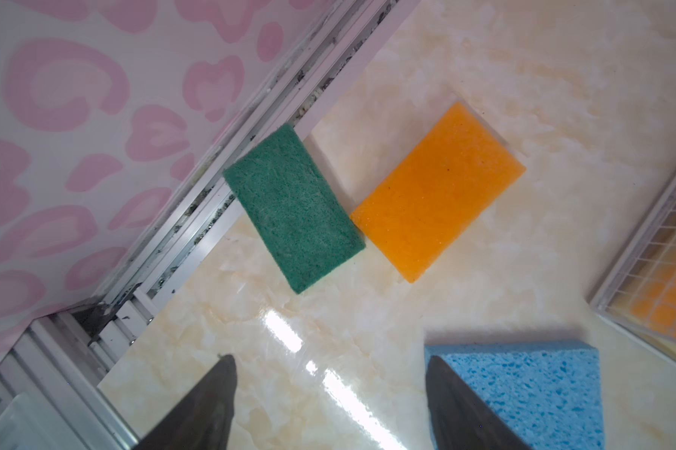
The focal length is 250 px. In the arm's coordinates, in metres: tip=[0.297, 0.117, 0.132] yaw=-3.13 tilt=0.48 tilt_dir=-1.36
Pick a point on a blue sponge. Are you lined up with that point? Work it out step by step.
Blue sponge: at (535, 381)
Going straight down, the gripper lands at: (342, 289)
Error right in the image: about 0.145 m
Error up in the image: about -0.058 m
Image right, in the arm's axes = (cos(yaw), sin(yaw)) = (cos(-3.13), sin(-3.13)) = (-1.000, -0.012)
Image up, in the arm's axes = (-sin(yaw), cos(yaw)) = (0.012, -1.000)
Move = error right * image right + error up * image up = 0.145 * (-1.000, -0.012) + (-0.058) * (0.012, -1.000) = (-0.146, 0.056) m
New position = tip + move = (0.297, 0.117) + (-0.146, 0.056) = (0.151, 0.173) m
Distance to move = sqrt((-0.146)^2 + 0.056^2) = 0.156 m
Lined up (within 0.02 m)? 0.156 >= 0.02, so no
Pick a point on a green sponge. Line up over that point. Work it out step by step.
Green sponge: at (307, 229)
Going straight down, the gripper lands at: (342, 289)
Error right in the image: about -0.027 m
Error up in the image: about 0.048 m
Image right, in the arm's axes = (cos(yaw), sin(yaw)) = (cos(-3.13), sin(-3.13)) = (-1.000, -0.012)
Image up, in the arm's axes = (-sin(yaw), cos(yaw)) = (0.012, -1.000)
Move = error right * image right + error up * image up = -0.027 * (-1.000, -0.012) + 0.048 * (0.012, -1.000) = (0.028, -0.048) m
New position = tip + move = (0.297, 0.117) + (0.028, -0.048) = (0.325, 0.069) m
Distance to move = sqrt(0.028^2 + (-0.048)^2) = 0.056 m
Lined up already (within 0.02 m)? 0.056 >= 0.02, so no
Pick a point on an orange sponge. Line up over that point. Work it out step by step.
Orange sponge: at (460, 168)
Going straight down, the gripper lands at: (342, 289)
Error right in the image: about 0.091 m
Error up in the image: about 0.091 m
Image right, in the arm's axes = (cos(yaw), sin(yaw)) = (cos(-3.13), sin(-3.13)) = (-1.000, -0.012)
Image up, in the arm's axes = (-sin(yaw), cos(yaw)) = (0.012, -1.000)
Move = error right * image right + error up * image up = 0.091 * (-1.000, -0.012) + 0.091 * (0.012, -1.000) = (-0.090, -0.092) m
New position = tip + move = (0.297, 0.117) + (-0.090, -0.092) = (0.207, 0.025) m
Distance to move = sqrt((-0.090)^2 + (-0.092)^2) = 0.129 m
Lined up already (within 0.02 m)? 0.129 >= 0.02, so no
